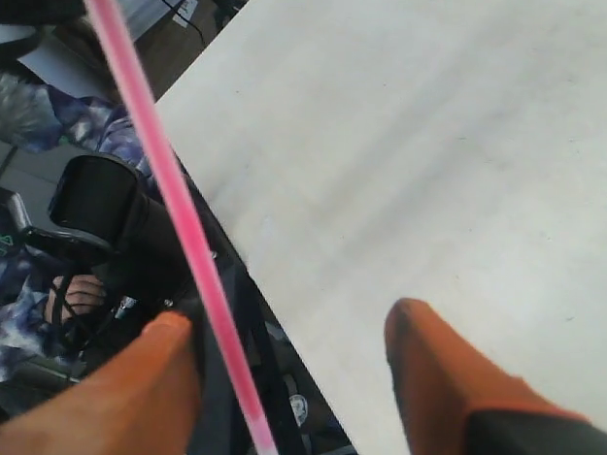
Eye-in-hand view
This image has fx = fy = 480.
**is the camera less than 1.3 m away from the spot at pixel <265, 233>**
Yes

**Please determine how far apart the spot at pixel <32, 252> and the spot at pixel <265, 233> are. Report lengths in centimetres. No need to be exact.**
Around 22 cm

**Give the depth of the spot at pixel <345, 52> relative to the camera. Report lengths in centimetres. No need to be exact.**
Around 59 cm

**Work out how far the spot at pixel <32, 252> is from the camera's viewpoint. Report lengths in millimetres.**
Around 431 mm

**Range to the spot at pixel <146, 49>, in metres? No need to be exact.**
Around 1.70 m

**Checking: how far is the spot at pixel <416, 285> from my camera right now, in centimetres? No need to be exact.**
Around 38 cm

